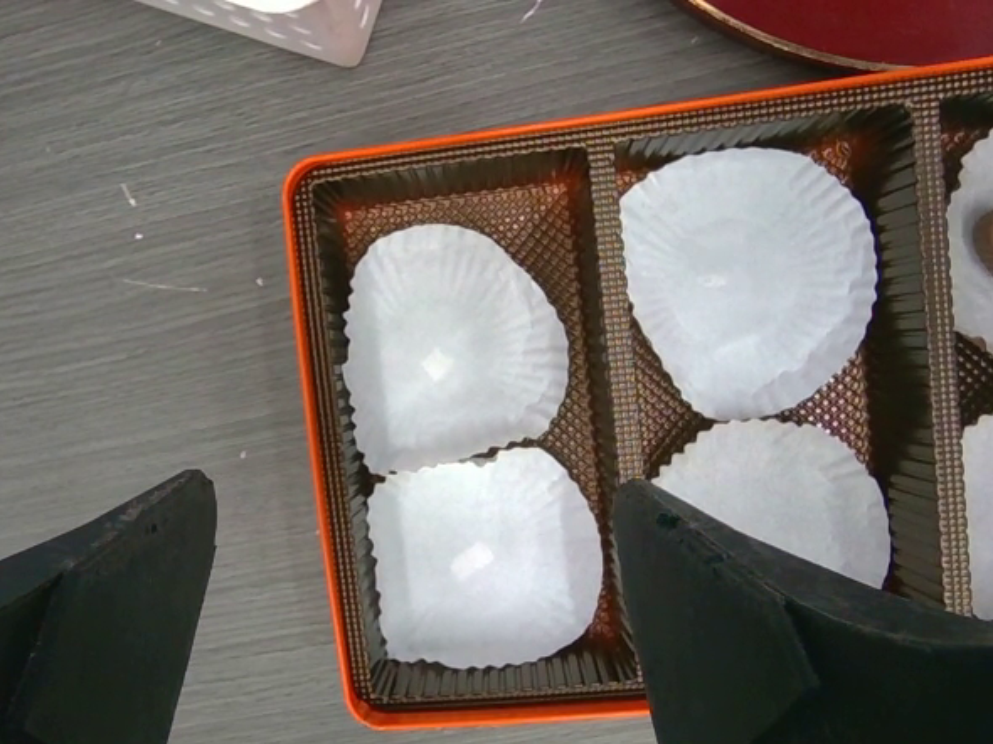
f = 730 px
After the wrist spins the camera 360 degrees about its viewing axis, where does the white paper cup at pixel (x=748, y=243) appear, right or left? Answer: right
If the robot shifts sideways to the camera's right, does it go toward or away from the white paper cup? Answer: toward
